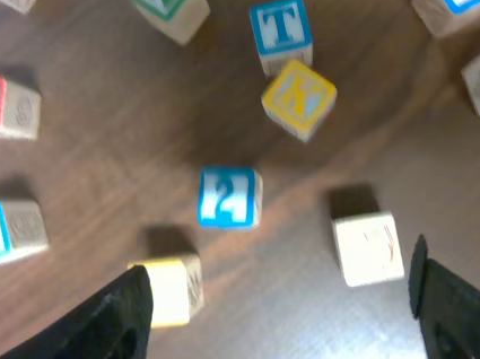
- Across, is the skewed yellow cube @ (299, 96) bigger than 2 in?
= No.
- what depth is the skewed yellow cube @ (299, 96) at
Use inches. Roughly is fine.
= 8
